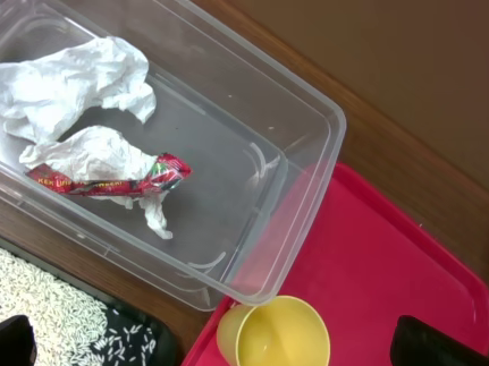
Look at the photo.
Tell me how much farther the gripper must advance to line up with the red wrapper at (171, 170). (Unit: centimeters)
21.3 centimeters
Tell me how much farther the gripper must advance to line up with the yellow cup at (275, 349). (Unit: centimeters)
16.1 centimeters
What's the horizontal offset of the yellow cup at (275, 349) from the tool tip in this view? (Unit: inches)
Right: 2.0 inches
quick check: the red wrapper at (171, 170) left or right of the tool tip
Left
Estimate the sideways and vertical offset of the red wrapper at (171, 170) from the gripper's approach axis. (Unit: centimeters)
Left: 3.6 centimeters and down: 3.5 centimeters
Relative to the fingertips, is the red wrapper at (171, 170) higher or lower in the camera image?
Higher
